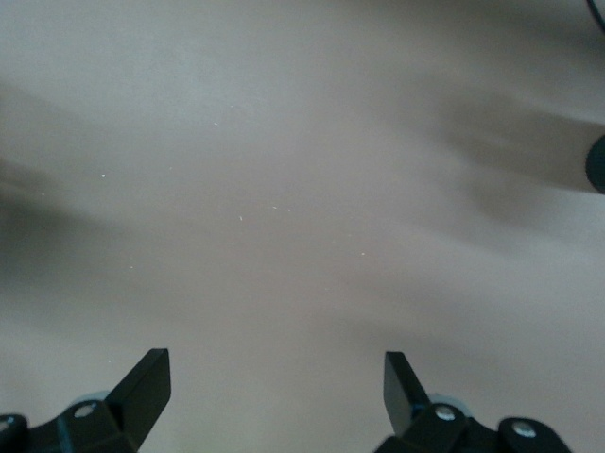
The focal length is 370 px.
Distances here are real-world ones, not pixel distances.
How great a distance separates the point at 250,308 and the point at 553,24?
59.4 centimetres

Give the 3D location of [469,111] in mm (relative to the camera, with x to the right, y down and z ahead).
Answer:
(234, -166, 518)

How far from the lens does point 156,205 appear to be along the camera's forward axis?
0.56m

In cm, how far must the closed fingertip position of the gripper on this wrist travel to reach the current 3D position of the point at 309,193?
39.7

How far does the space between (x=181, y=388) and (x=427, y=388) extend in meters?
0.40

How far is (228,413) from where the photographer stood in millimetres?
611

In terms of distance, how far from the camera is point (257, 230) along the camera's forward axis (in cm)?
55.7

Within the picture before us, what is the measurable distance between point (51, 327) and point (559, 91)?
85.8 centimetres

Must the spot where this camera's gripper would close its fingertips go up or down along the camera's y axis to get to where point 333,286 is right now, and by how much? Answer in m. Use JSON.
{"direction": "down", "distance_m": 0.031}

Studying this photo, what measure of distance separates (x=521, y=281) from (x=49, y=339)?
0.76m

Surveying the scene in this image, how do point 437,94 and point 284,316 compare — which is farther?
point 284,316

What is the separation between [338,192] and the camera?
543 millimetres

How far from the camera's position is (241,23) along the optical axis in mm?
510

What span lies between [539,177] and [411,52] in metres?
0.26

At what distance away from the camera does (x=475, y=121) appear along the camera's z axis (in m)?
0.52

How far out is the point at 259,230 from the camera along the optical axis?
557mm

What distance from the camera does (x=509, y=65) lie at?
1.659ft

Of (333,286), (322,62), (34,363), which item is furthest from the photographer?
(34,363)

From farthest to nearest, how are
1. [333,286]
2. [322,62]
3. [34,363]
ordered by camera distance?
[34,363] → [333,286] → [322,62]

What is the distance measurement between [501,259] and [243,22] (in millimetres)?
512

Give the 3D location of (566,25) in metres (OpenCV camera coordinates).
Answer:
(0.357, -0.276, 0.495)

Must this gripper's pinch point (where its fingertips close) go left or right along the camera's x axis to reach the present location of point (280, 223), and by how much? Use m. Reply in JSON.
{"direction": "left", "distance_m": 0.026}

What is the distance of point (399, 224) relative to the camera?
0.55 m

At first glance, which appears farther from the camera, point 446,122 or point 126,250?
point 126,250

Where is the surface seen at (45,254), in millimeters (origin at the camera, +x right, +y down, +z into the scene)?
(-412, 42, 576)

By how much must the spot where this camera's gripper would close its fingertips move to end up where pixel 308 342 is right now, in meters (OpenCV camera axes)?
(0.017, 0.123, 0.420)

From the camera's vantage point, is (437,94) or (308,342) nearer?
(437,94)
